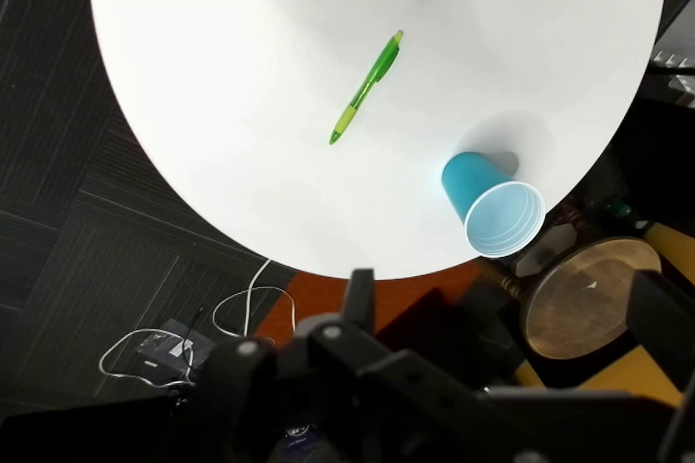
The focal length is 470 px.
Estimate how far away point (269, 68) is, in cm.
46.4
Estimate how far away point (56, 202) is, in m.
1.11
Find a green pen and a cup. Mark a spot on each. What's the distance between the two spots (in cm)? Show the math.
Green pen: at (386, 58), depth ≈ 49.4 cm
Cup: at (498, 203), depth ≈ 56.2 cm
Difference in the image plane ≈ 19.6 cm
Depth difference = 56.2 − 49.4 = 6.8 cm
Straight-line distance = √(difference in the image plane² + depth difference²) = √(19.6² + 6.8²) = 20.7 cm
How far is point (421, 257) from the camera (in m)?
0.65
